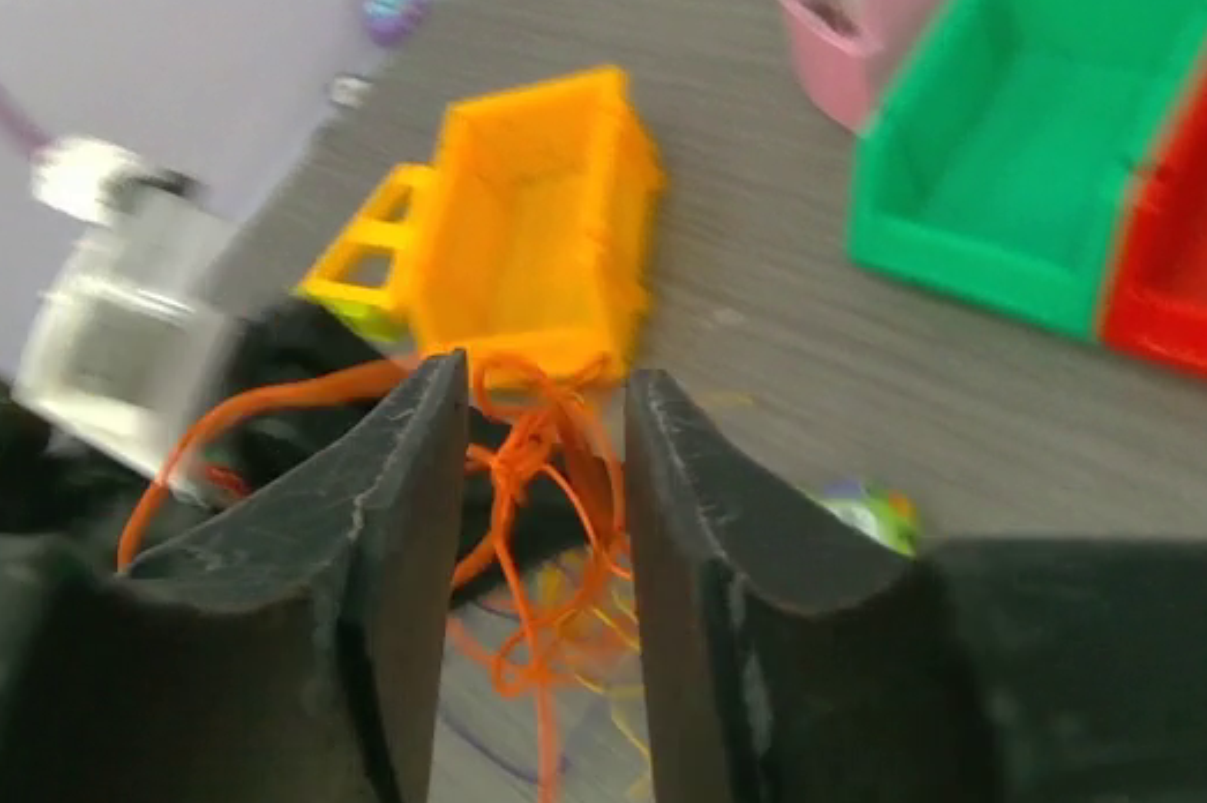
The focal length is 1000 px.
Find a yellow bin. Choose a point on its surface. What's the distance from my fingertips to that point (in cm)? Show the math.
Where the fingertips would meet: pixel (541, 384), depth ≈ 14.9 cm
Yellow bin: pixel (518, 268), depth ≈ 64.5 cm
Forward = object depth - fingertip depth = 64.5 - 14.9 = 49.6 cm
Right of the fingertips ≈ -2.5 cm
Down from the fingertips ≈ -1.8 cm
Straight-line distance = sqrt(forward^2 + right^2 + down^2) = sqrt(49.6^2 + (-2.5)^2 + (-1.8)^2) = 49.7 cm
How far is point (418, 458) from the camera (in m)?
0.10
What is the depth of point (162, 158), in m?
0.82
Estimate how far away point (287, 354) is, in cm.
28.4
